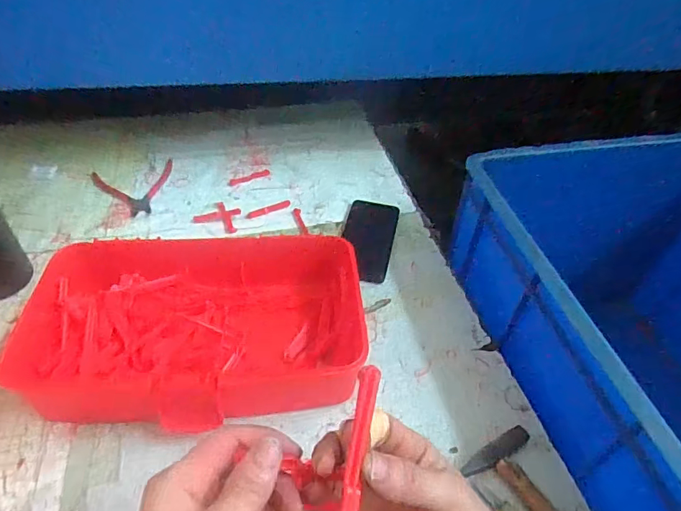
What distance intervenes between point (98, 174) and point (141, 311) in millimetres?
354

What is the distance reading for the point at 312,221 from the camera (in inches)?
28.81

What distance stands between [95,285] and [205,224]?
197 mm

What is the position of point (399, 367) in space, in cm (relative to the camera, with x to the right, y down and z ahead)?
(7.1, 13.3, 55.4)

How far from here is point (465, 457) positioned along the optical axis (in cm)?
47.7

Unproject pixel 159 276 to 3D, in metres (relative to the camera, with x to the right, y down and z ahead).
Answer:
(-0.226, 0.027, 0.584)

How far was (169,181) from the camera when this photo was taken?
78.9 centimetres

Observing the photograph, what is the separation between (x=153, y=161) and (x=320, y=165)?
0.294 meters

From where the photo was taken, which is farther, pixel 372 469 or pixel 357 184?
pixel 357 184

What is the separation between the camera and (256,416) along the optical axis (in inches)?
19.94

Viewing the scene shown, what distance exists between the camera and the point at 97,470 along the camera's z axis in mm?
457

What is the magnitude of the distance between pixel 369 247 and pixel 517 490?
0.364 m

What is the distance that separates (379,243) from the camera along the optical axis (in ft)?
2.289

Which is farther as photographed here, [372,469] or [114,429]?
[114,429]

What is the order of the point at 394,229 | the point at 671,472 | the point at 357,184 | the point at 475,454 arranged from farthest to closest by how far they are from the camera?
the point at 357,184 > the point at 394,229 > the point at 475,454 > the point at 671,472

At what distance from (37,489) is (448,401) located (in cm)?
42.0

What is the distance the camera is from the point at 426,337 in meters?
0.585

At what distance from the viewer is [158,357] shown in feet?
1.695

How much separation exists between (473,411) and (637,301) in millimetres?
522

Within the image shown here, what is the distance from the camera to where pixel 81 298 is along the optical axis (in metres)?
0.544

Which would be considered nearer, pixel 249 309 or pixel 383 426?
pixel 383 426

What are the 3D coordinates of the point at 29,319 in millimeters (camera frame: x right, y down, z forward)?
(-338, 70, 510)

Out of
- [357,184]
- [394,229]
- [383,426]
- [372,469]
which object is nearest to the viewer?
[372,469]
